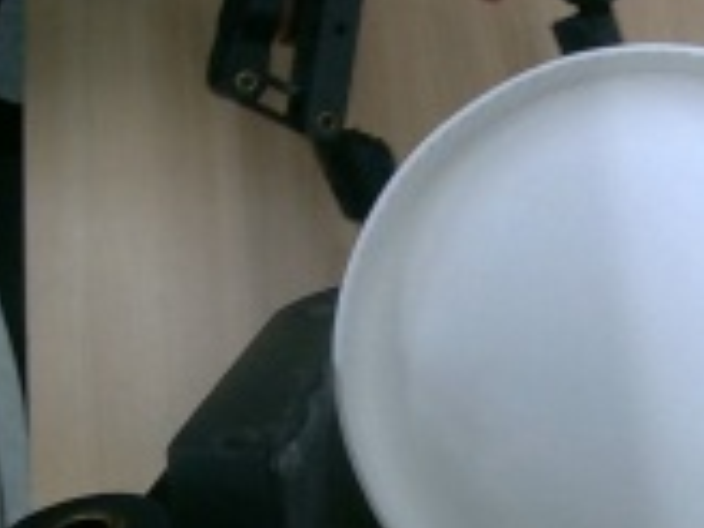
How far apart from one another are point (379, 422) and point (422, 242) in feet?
0.05

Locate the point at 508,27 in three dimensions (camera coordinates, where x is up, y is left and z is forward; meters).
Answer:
(0.098, -0.066, 0.388)

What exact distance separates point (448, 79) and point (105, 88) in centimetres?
14.7

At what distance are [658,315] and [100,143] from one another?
37.1cm

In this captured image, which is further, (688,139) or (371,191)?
(371,191)

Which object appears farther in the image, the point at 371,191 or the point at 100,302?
the point at 100,302

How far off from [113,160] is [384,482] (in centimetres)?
35.7

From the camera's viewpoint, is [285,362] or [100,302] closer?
[285,362]

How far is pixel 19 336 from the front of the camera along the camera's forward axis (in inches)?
17.28

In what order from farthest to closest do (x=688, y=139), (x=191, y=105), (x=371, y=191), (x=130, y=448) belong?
(x=191, y=105), (x=130, y=448), (x=371, y=191), (x=688, y=139)

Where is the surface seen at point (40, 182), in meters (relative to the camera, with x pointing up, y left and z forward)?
(0.033, 0.123, 0.424)

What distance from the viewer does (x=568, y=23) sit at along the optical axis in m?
0.28

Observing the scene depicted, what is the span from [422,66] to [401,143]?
36 millimetres

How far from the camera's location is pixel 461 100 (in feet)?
1.26

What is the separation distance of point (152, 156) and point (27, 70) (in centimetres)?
7.3

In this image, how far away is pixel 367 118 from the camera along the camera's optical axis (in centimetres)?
39.3

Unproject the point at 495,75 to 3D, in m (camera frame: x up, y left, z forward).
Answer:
(0.077, -0.059, 0.382)

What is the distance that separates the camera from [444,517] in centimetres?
7.9

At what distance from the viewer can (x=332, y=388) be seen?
0.266 ft

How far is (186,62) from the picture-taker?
424mm

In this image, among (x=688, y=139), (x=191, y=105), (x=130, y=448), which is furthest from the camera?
(x=191, y=105)

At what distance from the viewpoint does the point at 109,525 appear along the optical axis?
7.3cm

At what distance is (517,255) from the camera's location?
0.08 m
